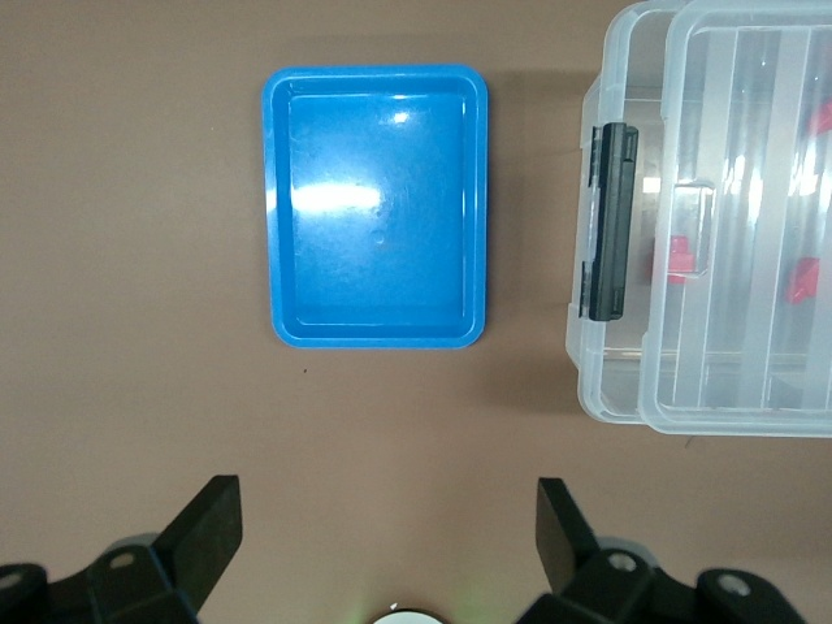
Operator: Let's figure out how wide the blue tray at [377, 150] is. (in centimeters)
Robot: 26.3 centimeters
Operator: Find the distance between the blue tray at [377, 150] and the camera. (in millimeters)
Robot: 617 millimeters
